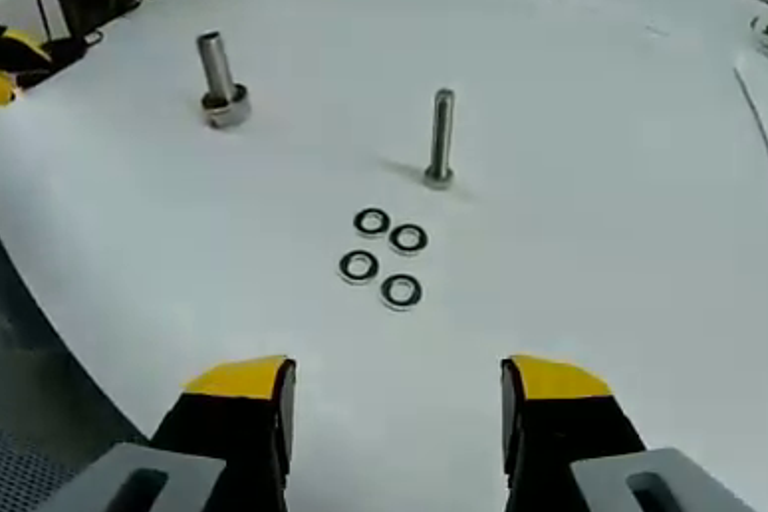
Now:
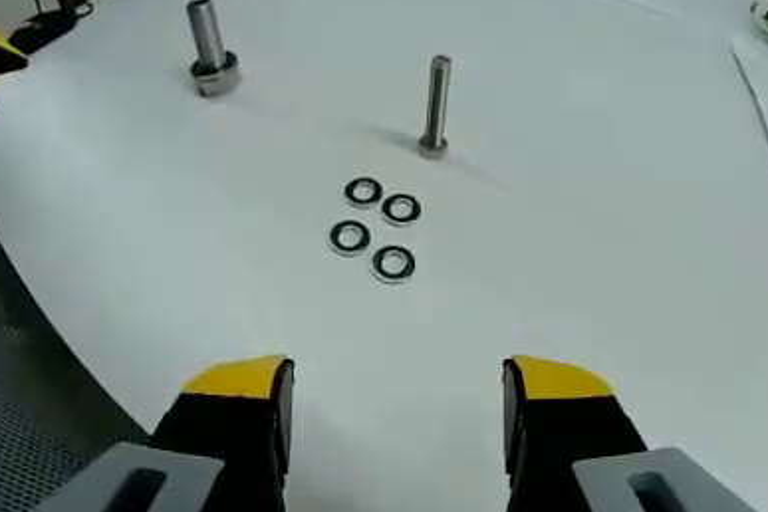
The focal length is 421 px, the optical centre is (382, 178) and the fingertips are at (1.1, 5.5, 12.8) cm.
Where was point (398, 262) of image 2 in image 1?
[406, 290]
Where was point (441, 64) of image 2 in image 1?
[445, 97]
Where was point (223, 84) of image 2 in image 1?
[234, 116]
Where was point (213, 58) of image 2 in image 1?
[223, 91]
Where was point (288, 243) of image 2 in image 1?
[298, 271]
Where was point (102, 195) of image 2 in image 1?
[114, 222]
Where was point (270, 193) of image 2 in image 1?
[281, 223]
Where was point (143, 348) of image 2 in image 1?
[152, 362]
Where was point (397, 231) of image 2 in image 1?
[405, 260]
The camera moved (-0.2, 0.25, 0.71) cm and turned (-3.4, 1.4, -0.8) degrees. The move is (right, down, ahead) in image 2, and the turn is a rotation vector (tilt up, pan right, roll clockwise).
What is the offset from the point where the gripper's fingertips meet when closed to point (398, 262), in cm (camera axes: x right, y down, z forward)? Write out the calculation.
Match in image 1: (406, 290)
Lens distortion: small
Without the rotation = (406, 290) rotated by (3.4, -1.4, 0.8) degrees = (394, 264)
Shift in x = 394 - 398 = -4 px, too small to triangulate
Estimated depth ≈ 19.0 cm
Right of the camera = (x - centre x) × depth / focal length = (398 - 382) × 19.0 / 421 = 0.7 cm
Down from the camera = (y - centre y) × depth / focal length = (262 - 178) × 19.0 / 421 = 3.8 cm
Offset = (right, down, depth) - fingertips = (0.7, 3.8, 19.0) - (1.1, 5.5, 12.8) = (-0.4, -1.7, 6.2) cm
Between the fingers? no
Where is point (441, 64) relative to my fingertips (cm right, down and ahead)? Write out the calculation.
Match in image 1: (445, 97)
Lens distortion: small
Without the rotation = (445, 97) rotated by (3.4, -1.4, 0.8) degrees = (437, 72)
Shift in y = 72 - 64 = 8 px, too small to triangulate
Estimated depth ≈ 19.3 cm
Right of the camera ≈ 2.8 cm
Down from the camera ≈ -5.4 cm
Offset = (right, down, depth) - fingertips = (2.8, -5.4, 19.3) - (1.1, 5.5, 12.8) = (1.7, -10.9, 6.5) cm
Between the fingers? no
